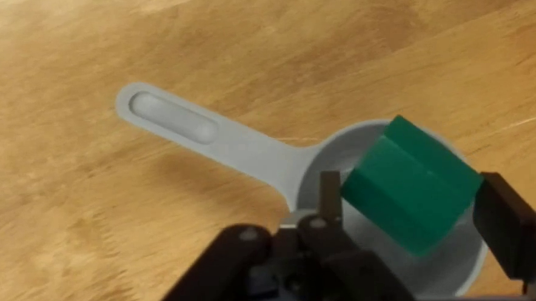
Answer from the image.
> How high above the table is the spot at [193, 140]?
2.3 in
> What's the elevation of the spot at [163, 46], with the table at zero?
0.0 in
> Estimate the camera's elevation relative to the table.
9.7 in
